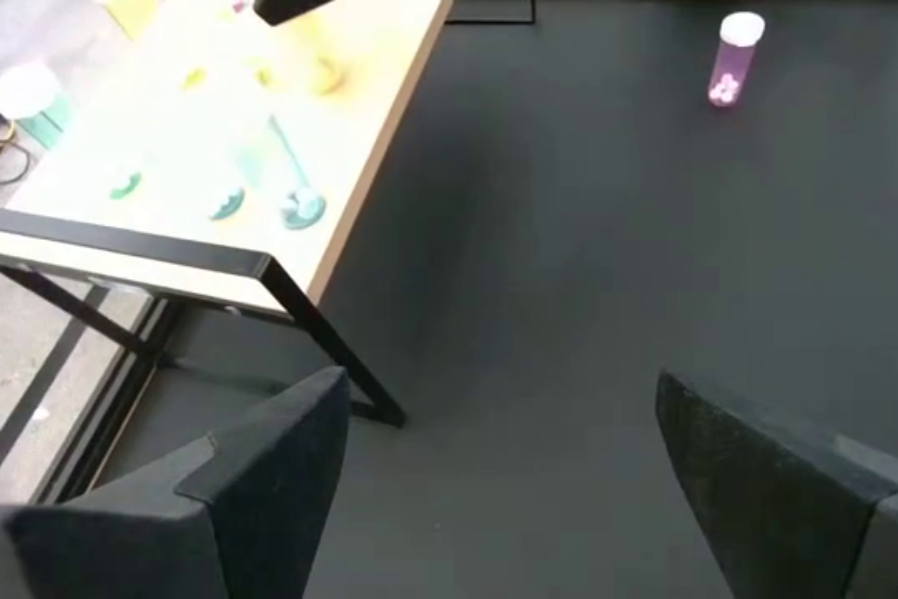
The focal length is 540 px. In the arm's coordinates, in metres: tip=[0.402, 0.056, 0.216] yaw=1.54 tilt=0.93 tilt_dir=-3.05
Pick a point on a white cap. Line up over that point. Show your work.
White cap: at (744, 24)
Going straight down, the gripper lands at: (547, 553)
Offset right in the picture ≈ 0.166 m
Offset up in the picture ≈ 0.318 m
Picture right, in the arm's axes = (cos(yaw), sin(yaw)) = (cos(1.54), sin(1.54)) = (0.031, 1.000)
Picture up, in the arm's axes = (-sin(yaw), cos(yaw)) = (-1.000, 0.031)
Move = offset right × picture right + offset up × picture up = 0.166 × (0.031, 1.000) + 0.318 × (-1.000, 0.031) = (-0.313, 0.176) m
Goal = tip + move = (0.402, 0.056) + (-0.313, 0.176) = (0.089, 0.232) m
Length of the move = √((-0.313)² + 0.176²) = 0.359 m
Lined up before moving (within 0.02 m)? 0.359 ≥ 0.02, so no
